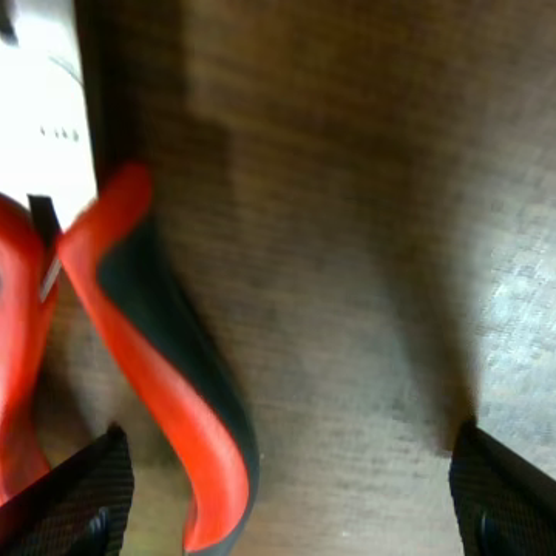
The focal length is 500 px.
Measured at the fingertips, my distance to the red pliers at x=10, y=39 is 8 cm.
